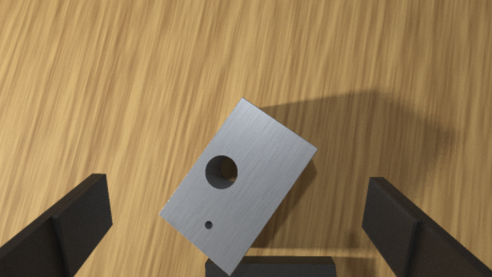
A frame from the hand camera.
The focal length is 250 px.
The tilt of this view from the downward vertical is 8°.
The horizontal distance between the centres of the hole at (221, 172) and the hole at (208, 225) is 3.3 cm.
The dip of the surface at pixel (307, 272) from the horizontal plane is 0°.
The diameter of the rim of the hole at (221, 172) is 2.1 cm.
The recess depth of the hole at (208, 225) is 0.9 cm.
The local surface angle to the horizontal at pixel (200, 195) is 0°.
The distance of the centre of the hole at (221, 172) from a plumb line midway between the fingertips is 2.1 cm.
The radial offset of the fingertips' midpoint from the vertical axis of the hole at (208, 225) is 3.7 cm.
